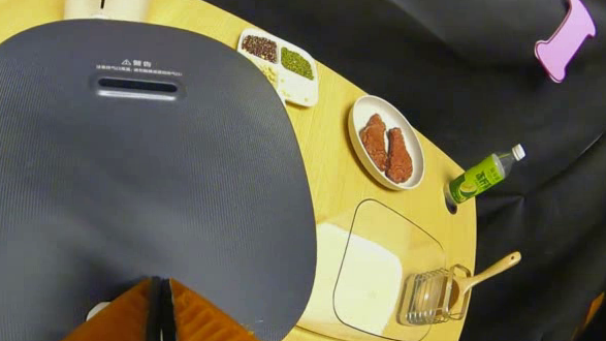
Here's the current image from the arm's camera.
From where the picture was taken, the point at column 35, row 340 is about 0.083 m away.
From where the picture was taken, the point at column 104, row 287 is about 0.110 m away.
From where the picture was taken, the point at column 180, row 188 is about 0.145 m away.
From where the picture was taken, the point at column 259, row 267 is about 0.154 m away.
